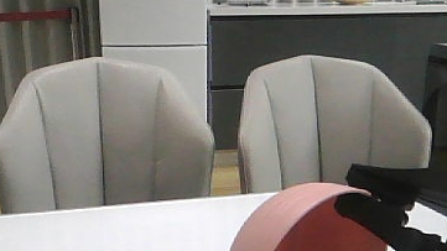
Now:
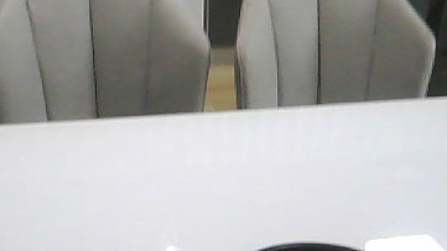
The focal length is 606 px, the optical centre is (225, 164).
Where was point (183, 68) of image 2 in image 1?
[189, 159]
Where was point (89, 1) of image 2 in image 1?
[98, 101]
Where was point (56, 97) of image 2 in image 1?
[65, 192]
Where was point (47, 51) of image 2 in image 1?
[58, 148]
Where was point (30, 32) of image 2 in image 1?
[41, 130]
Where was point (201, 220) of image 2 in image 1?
out of view
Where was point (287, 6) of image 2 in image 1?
[286, 99]
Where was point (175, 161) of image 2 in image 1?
[182, 240]
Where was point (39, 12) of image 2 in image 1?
[50, 112]
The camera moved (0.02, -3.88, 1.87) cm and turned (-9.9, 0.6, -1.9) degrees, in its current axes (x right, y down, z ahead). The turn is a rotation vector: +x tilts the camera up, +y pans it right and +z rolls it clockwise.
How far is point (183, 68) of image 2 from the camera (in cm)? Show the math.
Same point in image 1: (189, 159)
Lens distortion: small
Without the rotation = (189, 159) rotated by (9.9, -0.6, 1.9) degrees = (184, 52)
Shift in y = 52 − 68 = -16 px
Pixels from centre = 52 − 164 = -112 px
Depth = (focal length × move down − pixels from centre × move ahead) ÷ shift = (606 × (-3.88) − (-112) × 1.87) ÷ (-16) = (-2351.28 − (-209.44)) ÷ (-16) = -2141.84 ÷ (-16) = 133.9 cm
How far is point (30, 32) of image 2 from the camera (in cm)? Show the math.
Same point in image 1: (41, 130)
Lens distortion: small
Without the rotation = (41, 130) rotated by (9.9, -0.6, 1.9) degrees = (32, 16)
Shift in y = 16 − 32 = -16 px
Pixels from centre = 16 − 164 = -148 px
Depth = (focal length × move down − pixels from centre × move ahead) ÷ shift = (606 × (-3.88) − (-148) × 1.87) ÷ (-16) = (-2351.28 − (-276.76)) ÷ (-16) = -2074.52 ÷ (-16) = 129.7 cm
